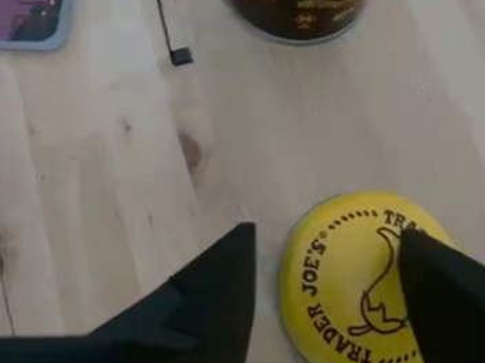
move to the yellow lid in tool frame (centimeters)	right: 0.7 / down: 1.6 / back: 0.1
